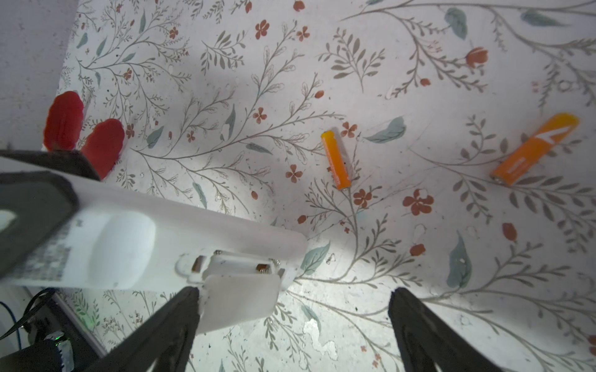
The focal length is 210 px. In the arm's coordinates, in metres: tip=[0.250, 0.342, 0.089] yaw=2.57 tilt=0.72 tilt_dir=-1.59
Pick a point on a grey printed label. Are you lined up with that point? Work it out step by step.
Grey printed label: at (51, 254)
Spot straight below the gripper: (332, 262)
Gap right in the picture ≈ -0.086 m
Gap up in the picture ≈ 0.021 m
Picture right, in the arm's axes = (cos(yaw), sin(yaw)) = (cos(2.57), sin(2.57)) = (-0.841, 0.541)
Picture up, in the arm's axes = (-sin(yaw), cos(yaw)) = (-0.541, -0.841)
Move = gap right × picture right + gap up × picture up = -0.086 × (-0.841, 0.541) + 0.021 × (-0.541, -0.841) = (0.061, -0.064) m
New position = tip + move = (0.250, 0.342) + (0.061, -0.064) = (0.311, 0.278) m
Length of the move = √(0.061² + (-0.064)²) = 0.088 m
Lined up (within 0.02 m)? 0.088 ≥ 0.02, so no
